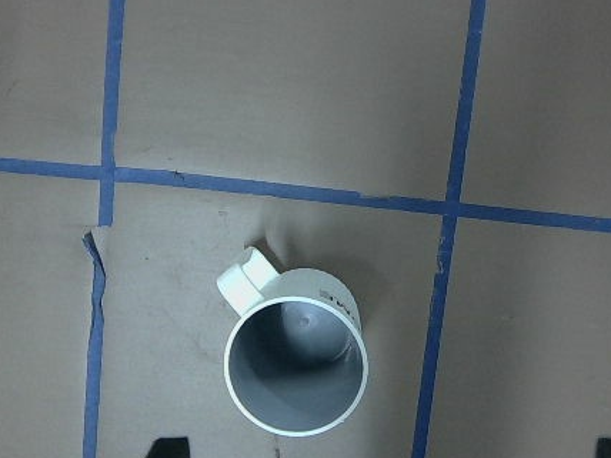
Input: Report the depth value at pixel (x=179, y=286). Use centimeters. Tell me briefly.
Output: 48.2 centimeters, roughly.
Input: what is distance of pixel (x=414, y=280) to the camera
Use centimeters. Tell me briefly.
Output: Approximately 47.1 centimeters.
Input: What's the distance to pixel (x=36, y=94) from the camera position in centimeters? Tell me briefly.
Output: It's 46.6 centimeters away.
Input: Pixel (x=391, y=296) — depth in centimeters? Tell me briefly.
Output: It's 47.3 centimeters away.
